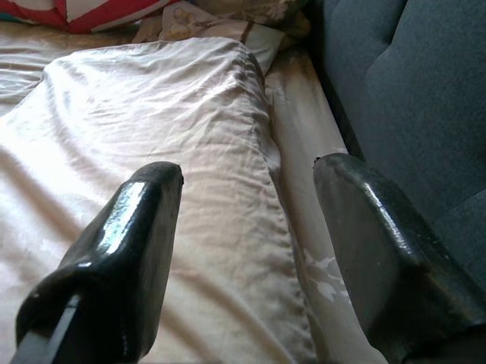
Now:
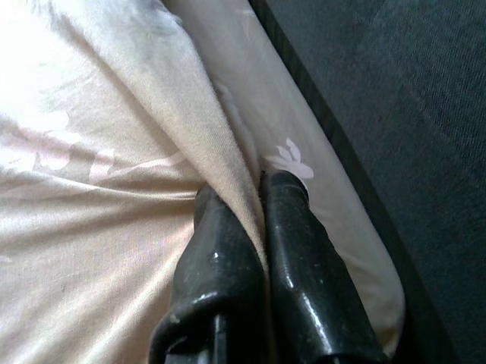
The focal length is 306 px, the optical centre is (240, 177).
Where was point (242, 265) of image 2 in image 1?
on the gripper
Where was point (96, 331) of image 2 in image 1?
out of view
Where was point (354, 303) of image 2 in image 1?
on the gripper
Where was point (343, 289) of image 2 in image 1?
on the gripper
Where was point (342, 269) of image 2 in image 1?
on the gripper
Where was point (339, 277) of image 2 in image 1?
on the gripper
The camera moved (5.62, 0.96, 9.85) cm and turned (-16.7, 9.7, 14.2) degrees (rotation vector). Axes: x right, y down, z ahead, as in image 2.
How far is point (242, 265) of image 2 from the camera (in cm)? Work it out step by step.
Match in image 1: it moves with the camera, so can't triangulate
Depth by eye: about 5.5 cm
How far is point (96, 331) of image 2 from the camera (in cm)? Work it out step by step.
Match in image 1: out of view, so can't triangulate
Depth by eye: about 8.6 cm
